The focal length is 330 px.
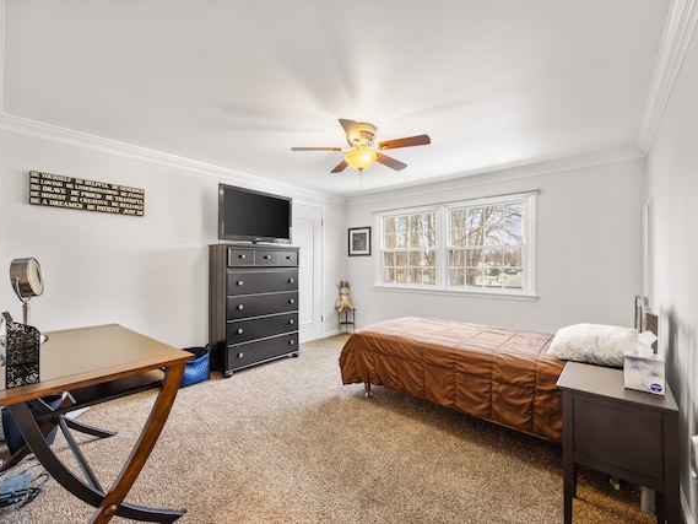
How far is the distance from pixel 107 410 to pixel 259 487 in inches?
71.6

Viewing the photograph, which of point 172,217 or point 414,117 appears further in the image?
point 172,217

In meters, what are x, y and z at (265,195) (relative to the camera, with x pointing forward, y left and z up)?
(4.16, 1.06, 0.84)

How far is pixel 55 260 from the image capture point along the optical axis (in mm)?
2849

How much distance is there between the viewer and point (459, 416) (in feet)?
8.86

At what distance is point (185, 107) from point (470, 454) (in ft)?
10.4

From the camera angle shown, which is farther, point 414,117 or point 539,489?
point 414,117

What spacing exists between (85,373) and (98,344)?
0.53m

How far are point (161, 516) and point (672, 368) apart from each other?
2918 mm

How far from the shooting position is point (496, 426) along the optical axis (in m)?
2.55

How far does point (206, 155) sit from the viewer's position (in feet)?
11.7

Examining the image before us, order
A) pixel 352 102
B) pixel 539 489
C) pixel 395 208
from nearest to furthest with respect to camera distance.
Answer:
pixel 539 489 → pixel 352 102 → pixel 395 208

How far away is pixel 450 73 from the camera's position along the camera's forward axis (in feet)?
6.73

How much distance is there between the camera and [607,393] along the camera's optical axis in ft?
5.06

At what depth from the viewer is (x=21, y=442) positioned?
2.10 m

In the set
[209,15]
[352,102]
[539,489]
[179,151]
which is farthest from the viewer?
[179,151]

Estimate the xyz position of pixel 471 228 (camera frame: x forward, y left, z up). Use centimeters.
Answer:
(450, -166, 45)

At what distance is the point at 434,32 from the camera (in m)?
1.70

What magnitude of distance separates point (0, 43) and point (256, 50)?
1.33 metres

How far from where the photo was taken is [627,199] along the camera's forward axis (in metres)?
3.36

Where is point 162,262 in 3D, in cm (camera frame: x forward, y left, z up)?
(355, 203, 0)

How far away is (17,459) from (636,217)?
17.4ft
